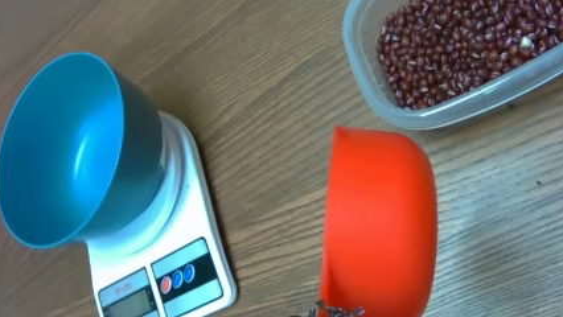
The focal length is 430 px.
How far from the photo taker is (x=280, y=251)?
0.358 metres

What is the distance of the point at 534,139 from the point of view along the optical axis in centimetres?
27.4

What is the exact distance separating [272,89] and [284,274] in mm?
168

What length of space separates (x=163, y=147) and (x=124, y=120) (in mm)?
56

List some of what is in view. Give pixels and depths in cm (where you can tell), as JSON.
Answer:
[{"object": "bowl", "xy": [61, 152], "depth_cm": 44.9}, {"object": "orange scoop", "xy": [381, 230]}, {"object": "beans", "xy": [490, 20], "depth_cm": 26.9}, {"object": "clear tub", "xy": [465, 98]}]

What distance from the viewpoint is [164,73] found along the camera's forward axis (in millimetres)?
488

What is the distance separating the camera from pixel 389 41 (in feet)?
0.988

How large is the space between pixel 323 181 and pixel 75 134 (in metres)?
0.259

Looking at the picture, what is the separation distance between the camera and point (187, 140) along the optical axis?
1.357 ft

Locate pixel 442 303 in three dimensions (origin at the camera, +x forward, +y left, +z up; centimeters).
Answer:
(28.0, -11.1, -10.0)

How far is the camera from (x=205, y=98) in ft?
1.464

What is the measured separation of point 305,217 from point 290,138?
7.3 centimetres

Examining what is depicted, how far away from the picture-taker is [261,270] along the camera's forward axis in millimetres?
364

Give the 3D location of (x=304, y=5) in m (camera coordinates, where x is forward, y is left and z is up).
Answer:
(0.408, -0.023, 0.142)

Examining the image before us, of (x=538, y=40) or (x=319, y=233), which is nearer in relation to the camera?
(x=538, y=40)

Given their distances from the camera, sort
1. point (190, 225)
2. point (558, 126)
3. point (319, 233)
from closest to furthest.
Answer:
point (558, 126)
point (319, 233)
point (190, 225)

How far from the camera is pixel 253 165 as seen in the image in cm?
39.5

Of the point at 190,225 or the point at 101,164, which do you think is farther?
the point at 101,164
